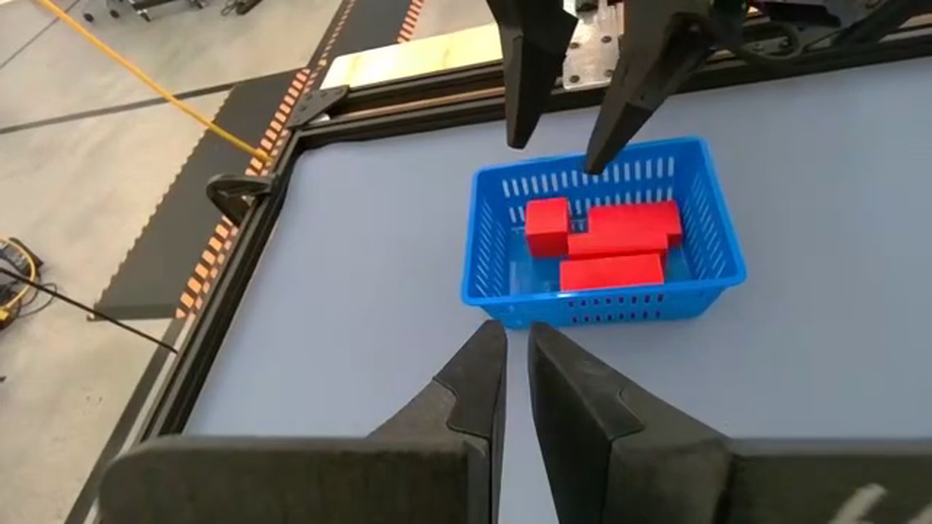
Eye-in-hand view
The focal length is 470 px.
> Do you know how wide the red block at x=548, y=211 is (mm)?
29 mm
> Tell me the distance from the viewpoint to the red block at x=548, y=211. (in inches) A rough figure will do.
13 in
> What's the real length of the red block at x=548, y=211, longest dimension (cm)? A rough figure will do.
4 cm
